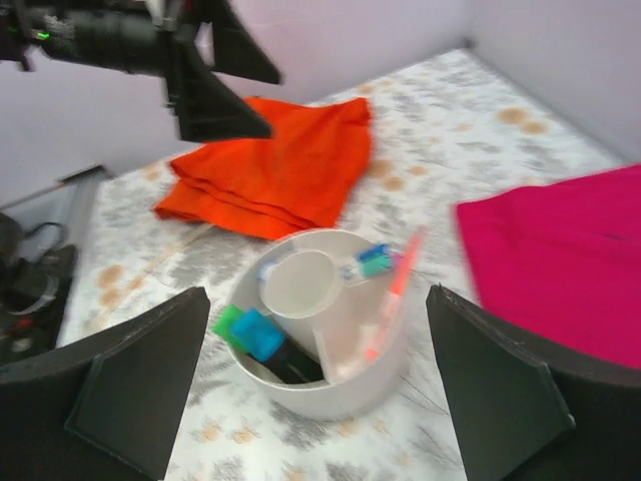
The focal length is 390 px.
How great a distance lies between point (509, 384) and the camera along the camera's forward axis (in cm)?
8.4

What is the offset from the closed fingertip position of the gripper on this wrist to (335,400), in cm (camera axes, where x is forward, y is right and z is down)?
(13.9, 1.2, 9.5)

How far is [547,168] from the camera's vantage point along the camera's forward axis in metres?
0.467

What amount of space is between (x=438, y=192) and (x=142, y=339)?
44.3 centimetres

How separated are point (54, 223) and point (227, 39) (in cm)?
49.1

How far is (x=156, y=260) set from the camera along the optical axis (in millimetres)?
544

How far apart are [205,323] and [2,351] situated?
1.699 feet

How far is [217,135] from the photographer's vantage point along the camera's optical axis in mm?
365

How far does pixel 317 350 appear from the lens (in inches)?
11.48

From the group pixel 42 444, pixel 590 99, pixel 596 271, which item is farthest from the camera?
pixel 590 99

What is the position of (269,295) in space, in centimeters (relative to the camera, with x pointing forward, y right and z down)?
(30.1, -3.9, 3.8)

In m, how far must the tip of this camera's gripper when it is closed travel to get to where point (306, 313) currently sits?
0.141

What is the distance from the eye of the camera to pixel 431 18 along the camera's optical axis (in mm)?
712

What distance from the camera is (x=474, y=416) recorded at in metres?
0.104

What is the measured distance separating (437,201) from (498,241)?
0.329ft

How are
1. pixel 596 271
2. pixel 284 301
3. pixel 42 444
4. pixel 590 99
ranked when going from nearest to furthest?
pixel 42 444 < pixel 284 301 < pixel 596 271 < pixel 590 99

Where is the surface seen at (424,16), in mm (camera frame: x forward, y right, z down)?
(707, 187, -414)

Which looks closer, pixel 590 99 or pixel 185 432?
pixel 185 432

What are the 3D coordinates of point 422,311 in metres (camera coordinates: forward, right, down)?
(0.391, 0.101, 0.066)

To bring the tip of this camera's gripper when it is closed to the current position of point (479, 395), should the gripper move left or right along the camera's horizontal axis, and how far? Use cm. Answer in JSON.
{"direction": "right", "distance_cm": 4.2}

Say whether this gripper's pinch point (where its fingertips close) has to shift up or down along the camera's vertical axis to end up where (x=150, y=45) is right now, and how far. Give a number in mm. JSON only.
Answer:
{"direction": "up", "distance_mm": 186}

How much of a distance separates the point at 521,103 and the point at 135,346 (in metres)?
0.613

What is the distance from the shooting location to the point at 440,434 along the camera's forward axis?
31.7 cm

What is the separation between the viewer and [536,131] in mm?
513

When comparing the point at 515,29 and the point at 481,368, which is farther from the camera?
the point at 515,29

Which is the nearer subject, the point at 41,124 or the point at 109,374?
the point at 109,374

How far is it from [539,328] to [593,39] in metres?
0.367
